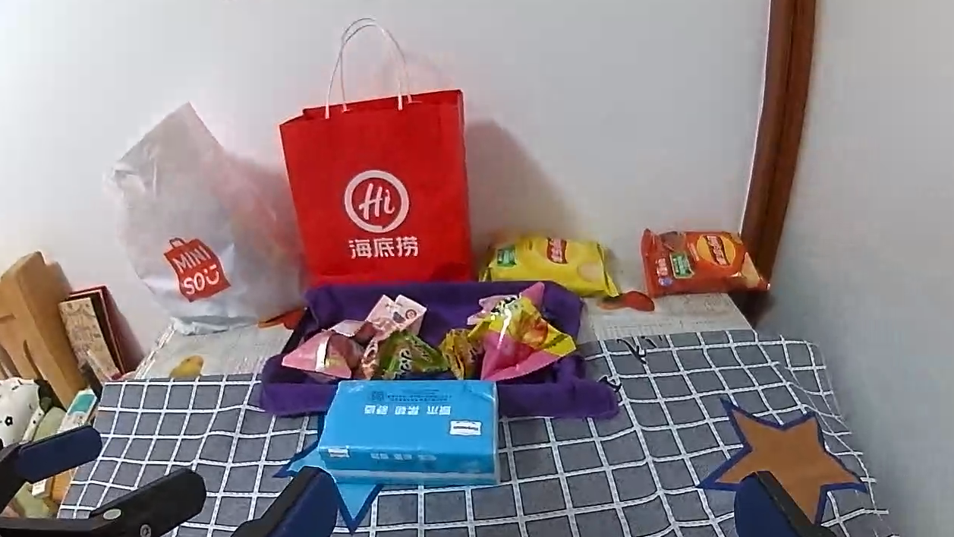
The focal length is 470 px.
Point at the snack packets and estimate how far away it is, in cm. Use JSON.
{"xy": [452, 345], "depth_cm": 48.2}
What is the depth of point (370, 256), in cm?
58.7
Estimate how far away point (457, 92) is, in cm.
54.7
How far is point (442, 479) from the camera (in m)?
0.394
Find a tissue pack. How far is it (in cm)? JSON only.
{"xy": [414, 437], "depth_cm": 37.6}
